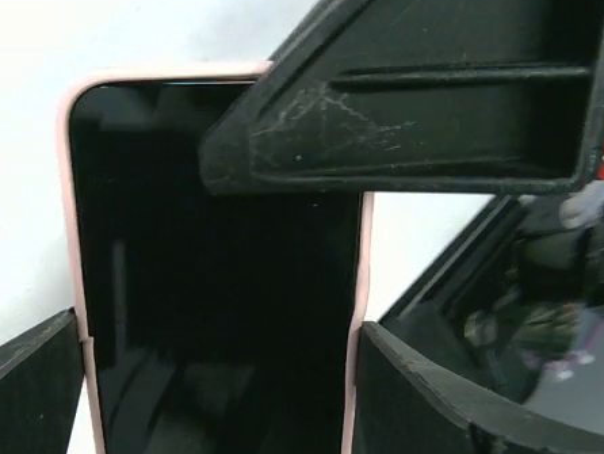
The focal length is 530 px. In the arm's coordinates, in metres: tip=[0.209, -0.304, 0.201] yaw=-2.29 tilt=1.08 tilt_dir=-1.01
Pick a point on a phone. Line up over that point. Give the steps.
Phone: pixel (221, 305)
Where the gripper would land: (217, 328)
Error right in the image ≈ -0.007 m
Error up in the image ≈ 0.006 m
Image right, in the arm's axes = (cos(yaw), sin(yaw)) = (cos(-2.29), sin(-2.29)) = (-0.659, -0.752)
Image up, in the arm's axes = (-sin(yaw), cos(yaw)) = (0.752, -0.659)
Move = error right · image right + error up · image up = -0.007 · (-0.659, -0.752) + 0.006 · (0.752, -0.659) = (0.009, 0.001) m
Target = tip + move = (0.209, -0.304) + (0.009, 0.001) = (0.218, -0.303) m
Distance to move = √(0.009² + 0.001²) = 0.009 m
Lined up before moving (within 0.02 m)? 0.009 < 0.02, so yes
